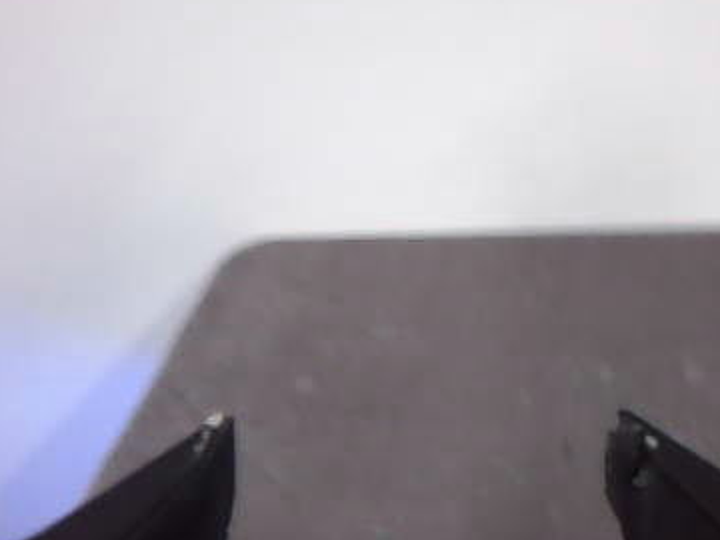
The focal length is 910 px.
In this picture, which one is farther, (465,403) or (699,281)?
(699,281)

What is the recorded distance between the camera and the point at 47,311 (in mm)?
1064

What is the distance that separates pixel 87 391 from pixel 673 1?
0.792 metres

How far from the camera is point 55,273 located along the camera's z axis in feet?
3.382

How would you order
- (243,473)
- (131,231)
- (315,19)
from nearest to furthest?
(243,473)
(315,19)
(131,231)

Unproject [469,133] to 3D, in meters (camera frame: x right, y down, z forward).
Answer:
(0.103, -0.129, 0.849)

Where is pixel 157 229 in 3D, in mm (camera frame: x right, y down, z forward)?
(-213, -43, 976)

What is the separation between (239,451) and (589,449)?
0.857 feet

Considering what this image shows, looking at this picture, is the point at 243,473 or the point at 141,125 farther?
the point at 141,125

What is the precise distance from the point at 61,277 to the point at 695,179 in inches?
26.75

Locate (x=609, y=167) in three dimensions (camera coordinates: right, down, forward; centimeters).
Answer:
(23.4, -9.7, 83.9)

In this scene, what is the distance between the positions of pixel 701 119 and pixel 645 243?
12.7 cm

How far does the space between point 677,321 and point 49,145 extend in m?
0.634

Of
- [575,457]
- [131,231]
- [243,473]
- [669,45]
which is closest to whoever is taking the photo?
[575,457]

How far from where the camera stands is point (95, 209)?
0.975 metres

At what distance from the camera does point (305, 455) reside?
68.3 cm

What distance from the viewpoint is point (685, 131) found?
80.5 cm

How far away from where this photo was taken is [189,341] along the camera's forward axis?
32.69 inches

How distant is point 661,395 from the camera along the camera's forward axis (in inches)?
26.64

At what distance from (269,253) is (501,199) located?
0.802ft

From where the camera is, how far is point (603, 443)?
0.645m

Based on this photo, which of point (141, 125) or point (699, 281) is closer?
point (699, 281)

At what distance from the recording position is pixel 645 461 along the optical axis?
113 mm
